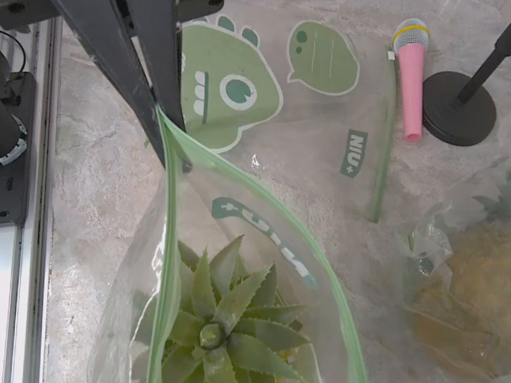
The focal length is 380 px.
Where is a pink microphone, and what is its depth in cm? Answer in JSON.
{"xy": [411, 39], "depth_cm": 56.4}
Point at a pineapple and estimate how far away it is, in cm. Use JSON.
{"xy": [479, 317], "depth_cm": 33.9}
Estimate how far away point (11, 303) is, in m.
0.412
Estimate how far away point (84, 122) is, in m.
0.505
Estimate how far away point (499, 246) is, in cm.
37.8
